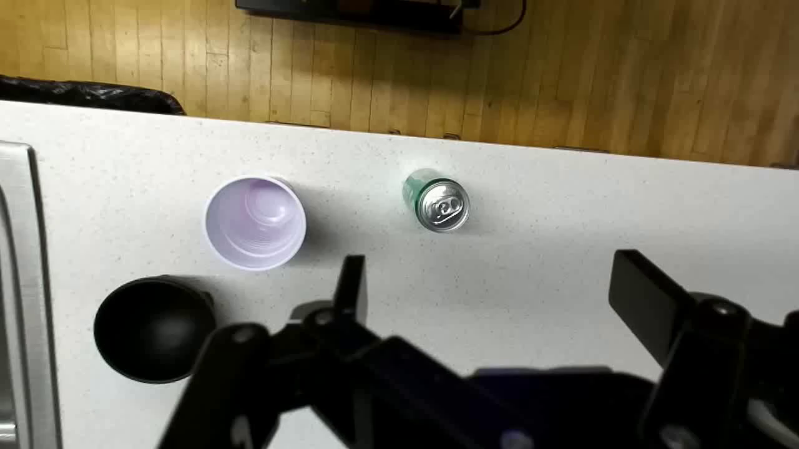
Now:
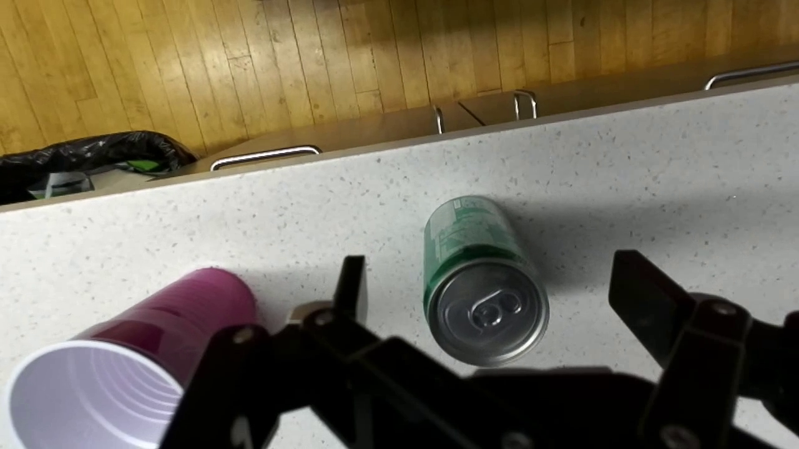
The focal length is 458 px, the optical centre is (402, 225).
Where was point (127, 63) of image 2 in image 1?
[109, 28]
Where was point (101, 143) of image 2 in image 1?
[118, 91]
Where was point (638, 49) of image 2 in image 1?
[524, 134]
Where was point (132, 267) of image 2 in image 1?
[229, 166]
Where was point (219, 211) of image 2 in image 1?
[295, 145]
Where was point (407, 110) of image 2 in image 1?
hidden
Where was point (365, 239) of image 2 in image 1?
[371, 181]
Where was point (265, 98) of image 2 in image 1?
[231, 94]
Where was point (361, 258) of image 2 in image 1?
on the gripper
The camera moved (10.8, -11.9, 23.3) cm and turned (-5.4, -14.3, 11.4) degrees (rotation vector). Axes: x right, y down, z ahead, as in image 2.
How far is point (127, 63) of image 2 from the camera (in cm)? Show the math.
Match in image 1: (109, 28)
Lens distortion: small
Corrected for the turn = (109, 28) rotated by (5.4, 14.3, -11.4) degrees = (210, 50)
Disparity in x = 210 - 127 = 83 px
Pixels from centre = 210 - 402 = -192 px
Depth = (focal length × move right - pixels from centre × move ahead) / disparity = (458 × 10.8 - (-192) × 23.3) / 83 = (4946.4 - (-4473.6)) / 83 = 9420 / 83 = 113.5 cm
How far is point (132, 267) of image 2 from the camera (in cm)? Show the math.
Match in image 1: (229, 166)
Lens distortion: small
Corrected for the turn = (229, 166) rotated by (5.4, 14.3, -11.4) degrees = (337, 149)
Disparity in x = 337 - 132 = 205 px
Pixels from centre = 337 - 402 = -65 px
Depth = (focal length × move right - pixels from centre × move ahead) / disparity = (458 × 10.8 - (-65) × 23.3) / 205 = (4946.4 - (-1514.5)) / 205 = 6460.9 / 205 = 31.5 cm
